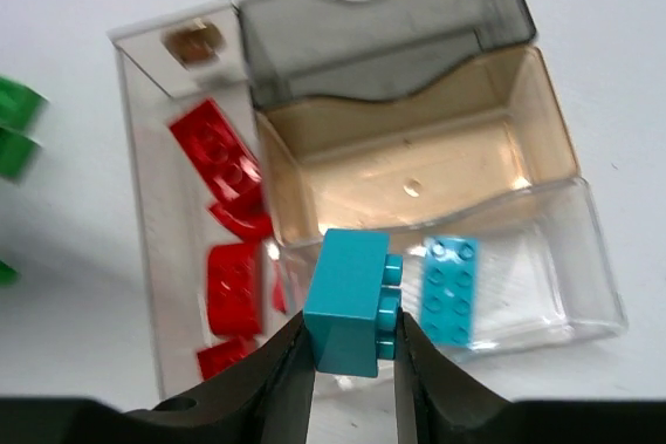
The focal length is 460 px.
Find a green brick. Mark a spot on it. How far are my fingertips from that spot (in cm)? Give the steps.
Where the fingertips would meet: at (355, 321), depth: about 14.9 cm
Green brick: at (21, 102), depth: about 33.1 cm
Ahead = object depth - fingertip depth = 33.1 - 14.9 = 18.2 cm
Right of the fingertips: about -25.1 cm
Down from the fingertips: about -13.9 cm
Total distance = sqrt(ahead^2 + right^2 + down^2) = sqrt(18.2^2 + (-25.1)^2 + (-13.9)^2) = 34.0 cm
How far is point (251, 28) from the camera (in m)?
0.275
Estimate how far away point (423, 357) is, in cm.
10.2
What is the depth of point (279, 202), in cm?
25.6
